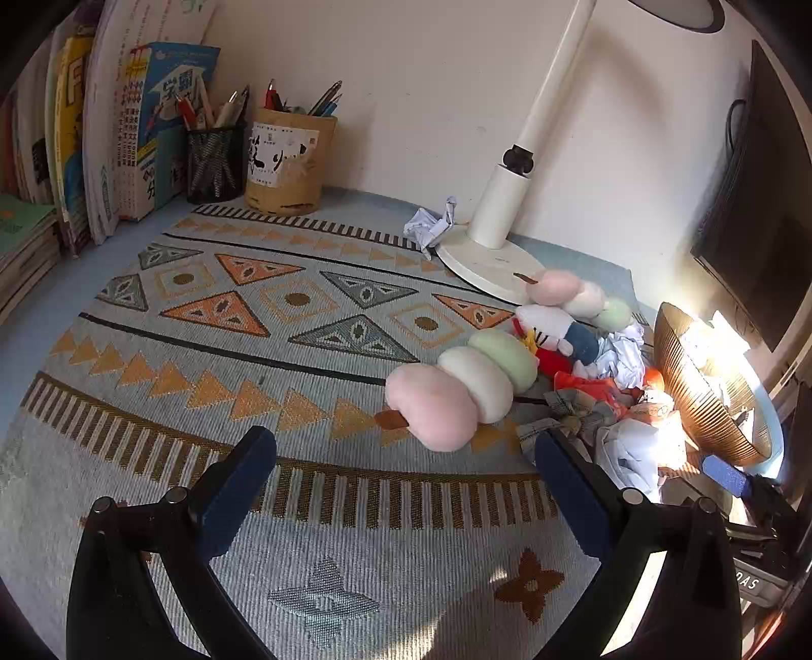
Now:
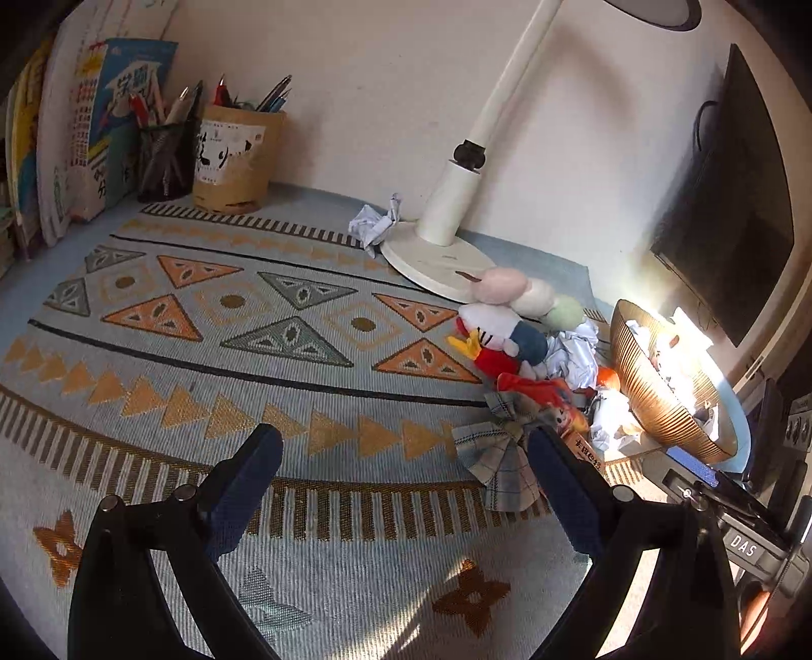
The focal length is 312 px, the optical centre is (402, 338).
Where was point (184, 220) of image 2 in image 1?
[239, 220]
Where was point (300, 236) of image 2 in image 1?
[357, 238]
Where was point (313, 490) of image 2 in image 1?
[386, 480]
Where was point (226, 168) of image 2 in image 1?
[281, 170]
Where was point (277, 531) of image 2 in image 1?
[350, 520]
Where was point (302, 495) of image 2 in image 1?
[375, 485]
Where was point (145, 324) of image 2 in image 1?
[208, 319]
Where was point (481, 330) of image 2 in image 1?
[537, 331]
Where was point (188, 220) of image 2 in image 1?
[243, 221]
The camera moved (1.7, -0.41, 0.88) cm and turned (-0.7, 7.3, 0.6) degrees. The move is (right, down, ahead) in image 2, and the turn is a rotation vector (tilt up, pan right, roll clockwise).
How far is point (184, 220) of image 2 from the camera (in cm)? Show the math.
Match in image 1: (239, 220)
Lens distortion: too large to triangulate
Depth by eye ≈ 25.5 cm
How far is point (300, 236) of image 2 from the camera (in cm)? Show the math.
Match in image 1: (357, 238)
Lens distortion: too large to triangulate
Depth by eye ≈ 30.3 cm
